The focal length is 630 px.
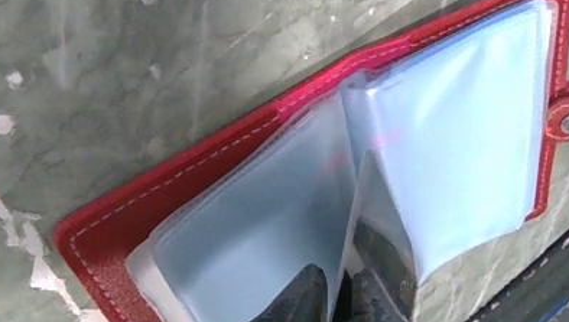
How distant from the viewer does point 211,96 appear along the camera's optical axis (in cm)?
14.7

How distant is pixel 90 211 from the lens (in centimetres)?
14.2

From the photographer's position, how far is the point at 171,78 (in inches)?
5.48

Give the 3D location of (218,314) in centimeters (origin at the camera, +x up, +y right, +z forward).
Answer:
(-4.1, -1.7, 16.6)

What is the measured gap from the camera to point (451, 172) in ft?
0.643

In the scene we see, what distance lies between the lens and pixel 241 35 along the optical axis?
144 mm

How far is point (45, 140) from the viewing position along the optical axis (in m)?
0.129

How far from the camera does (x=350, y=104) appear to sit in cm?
16.8

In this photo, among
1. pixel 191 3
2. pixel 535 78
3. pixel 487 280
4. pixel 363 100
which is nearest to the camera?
pixel 191 3

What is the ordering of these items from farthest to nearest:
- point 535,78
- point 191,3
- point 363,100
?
point 535,78 > point 363,100 > point 191,3

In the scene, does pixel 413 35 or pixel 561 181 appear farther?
pixel 561 181

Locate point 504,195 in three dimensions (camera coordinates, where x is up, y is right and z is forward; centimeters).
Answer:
(-1.2, 7.9, 21.6)

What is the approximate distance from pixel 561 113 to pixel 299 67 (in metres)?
0.106

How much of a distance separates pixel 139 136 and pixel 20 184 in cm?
2.5

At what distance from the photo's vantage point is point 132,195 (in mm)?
146

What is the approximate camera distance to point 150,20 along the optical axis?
0.131m

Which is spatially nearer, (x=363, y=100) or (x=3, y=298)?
(x=3, y=298)

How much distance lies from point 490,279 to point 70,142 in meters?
0.216

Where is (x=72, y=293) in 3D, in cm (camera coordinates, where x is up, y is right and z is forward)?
(-3.1, -4.8, 15.0)

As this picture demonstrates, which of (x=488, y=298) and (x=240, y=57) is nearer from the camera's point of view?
(x=240, y=57)

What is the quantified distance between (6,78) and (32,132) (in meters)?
0.012

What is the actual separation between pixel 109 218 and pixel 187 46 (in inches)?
1.66

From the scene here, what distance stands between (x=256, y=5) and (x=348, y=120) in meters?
0.044
